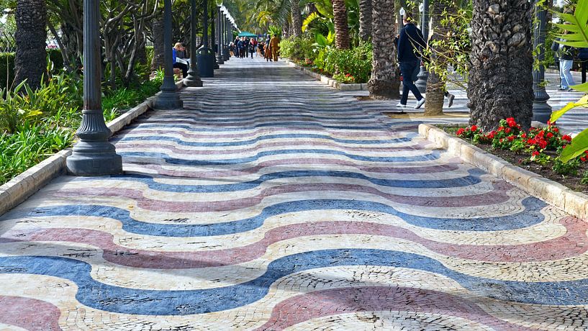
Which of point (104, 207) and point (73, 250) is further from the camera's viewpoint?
point (104, 207)

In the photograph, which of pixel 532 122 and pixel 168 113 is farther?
pixel 168 113

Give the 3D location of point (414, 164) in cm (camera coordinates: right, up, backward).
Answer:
(140, 1, -960)

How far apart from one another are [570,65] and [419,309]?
57.3 ft

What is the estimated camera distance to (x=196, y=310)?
14.8 ft

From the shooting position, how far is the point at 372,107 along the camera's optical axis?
17406 mm

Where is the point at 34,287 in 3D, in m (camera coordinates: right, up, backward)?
(-1.54, -0.72, -4.90)

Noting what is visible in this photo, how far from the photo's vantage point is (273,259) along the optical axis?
552 cm

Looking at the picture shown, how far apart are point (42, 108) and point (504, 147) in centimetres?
750

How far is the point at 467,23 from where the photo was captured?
1195 cm

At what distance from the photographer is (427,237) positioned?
6125mm

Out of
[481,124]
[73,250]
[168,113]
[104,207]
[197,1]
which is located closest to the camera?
[73,250]

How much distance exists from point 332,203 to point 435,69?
5.64 meters

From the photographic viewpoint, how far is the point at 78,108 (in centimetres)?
1472

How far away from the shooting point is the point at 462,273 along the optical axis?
5.21m

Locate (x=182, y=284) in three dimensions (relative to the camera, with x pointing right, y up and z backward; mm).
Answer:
(-669, -714, -4969)

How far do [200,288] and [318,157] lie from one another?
5.22 meters

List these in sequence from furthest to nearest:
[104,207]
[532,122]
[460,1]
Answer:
1. [460,1]
2. [532,122]
3. [104,207]

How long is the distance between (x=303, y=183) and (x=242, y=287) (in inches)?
132

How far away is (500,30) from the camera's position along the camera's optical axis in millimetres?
10547

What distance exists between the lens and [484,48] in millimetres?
10688

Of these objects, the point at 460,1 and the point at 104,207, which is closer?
the point at 104,207

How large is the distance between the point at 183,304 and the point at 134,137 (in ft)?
25.1
